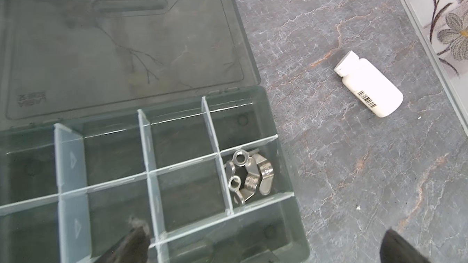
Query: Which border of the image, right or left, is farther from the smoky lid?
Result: right
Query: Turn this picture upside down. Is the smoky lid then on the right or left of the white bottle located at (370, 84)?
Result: right
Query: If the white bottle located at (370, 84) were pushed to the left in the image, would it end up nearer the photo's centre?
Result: yes
